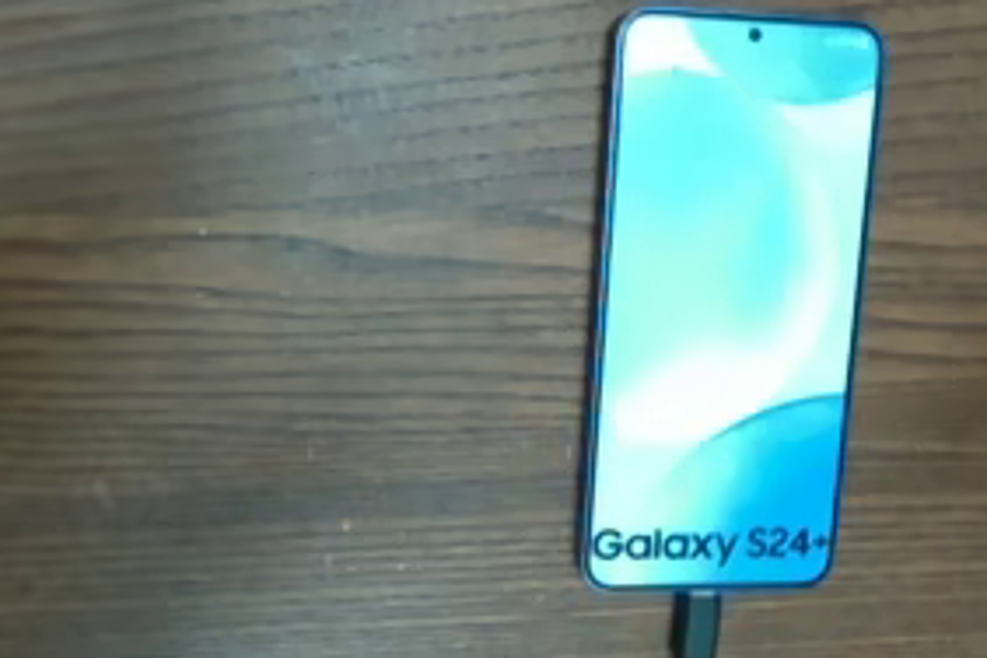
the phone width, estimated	7.4 cm.
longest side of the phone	15.7 cm.
